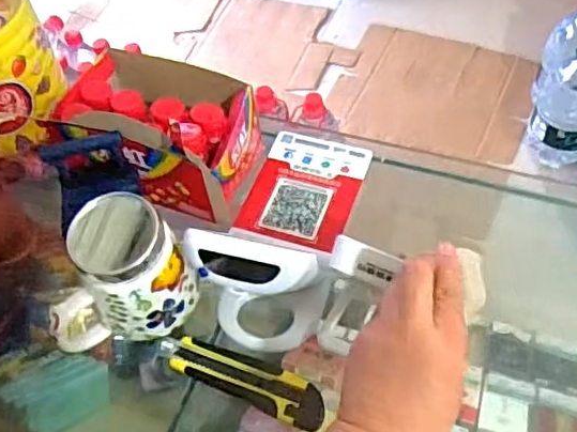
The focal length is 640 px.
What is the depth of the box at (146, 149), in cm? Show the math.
Edge pixels: (65, 94), (260, 166)
Actual span ≈ 21.2 cm
Span in the image = √((260 − 65)² + (166 − 94)²) = 208 px
Depth = focal length × actual span ÷ span in the image = 640 × 21.2 ÷ 208 = 65.2 cm
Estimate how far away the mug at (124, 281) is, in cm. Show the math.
Edge pixels: (125, 192), (125, 339)
Actual span ≈ 12.4 cm
Span in the image = 339 − 192 = 147 px
Depth = focal length × actual span ÷ span in the image = 640 × 12.4 ÷ 147 = 54.0 cm
